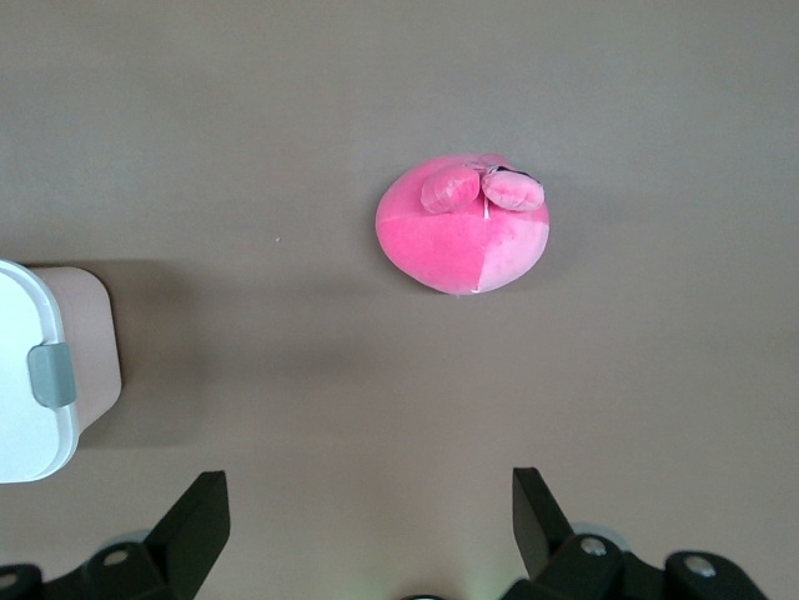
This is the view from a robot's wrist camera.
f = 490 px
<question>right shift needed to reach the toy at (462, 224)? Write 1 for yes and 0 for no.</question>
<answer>1</answer>
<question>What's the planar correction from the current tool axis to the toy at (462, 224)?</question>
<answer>Right 6.9 cm, up 9.8 cm.</answer>
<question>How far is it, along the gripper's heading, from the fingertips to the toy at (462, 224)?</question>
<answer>Approximately 29.9 cm.</answer>
